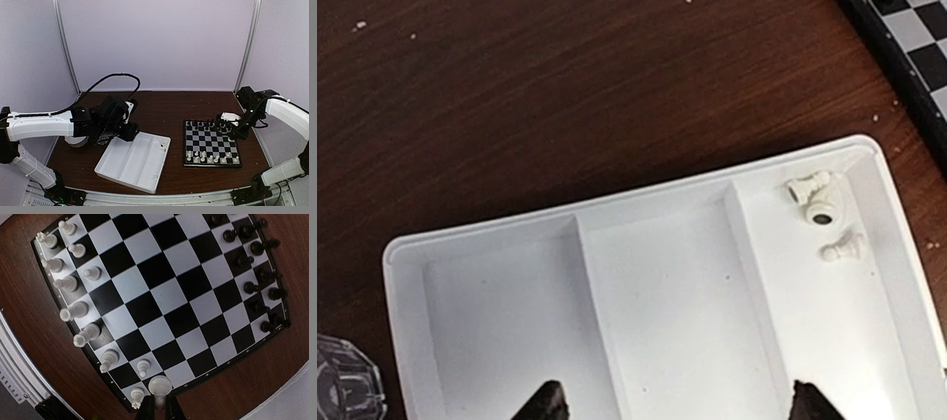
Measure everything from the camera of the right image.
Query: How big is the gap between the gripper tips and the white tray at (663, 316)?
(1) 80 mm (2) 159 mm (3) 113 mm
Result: 2
